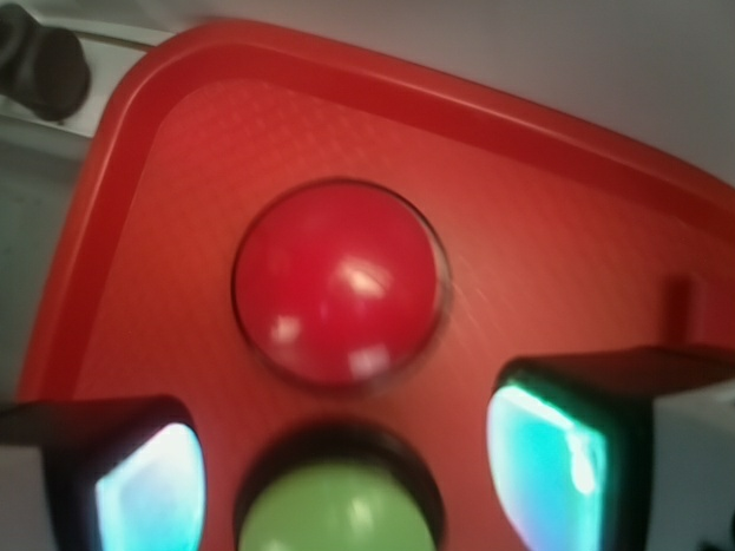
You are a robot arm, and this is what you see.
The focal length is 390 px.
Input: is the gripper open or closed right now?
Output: it's open
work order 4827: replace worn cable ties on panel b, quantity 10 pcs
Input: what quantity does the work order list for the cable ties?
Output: 10 pcs
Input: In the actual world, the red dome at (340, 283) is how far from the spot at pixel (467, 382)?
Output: Close to 76 millimeters.
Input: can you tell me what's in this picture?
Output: a red tray holding a shiny red dome and a green dome with a dark rim, with two gripper fingers with glowing bluish tips coming in from the sides.
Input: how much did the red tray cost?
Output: i can't tell its price from a photo.
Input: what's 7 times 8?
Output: it's 56
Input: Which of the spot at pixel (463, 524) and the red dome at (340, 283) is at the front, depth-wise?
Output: That's the red dome at (340, 283).
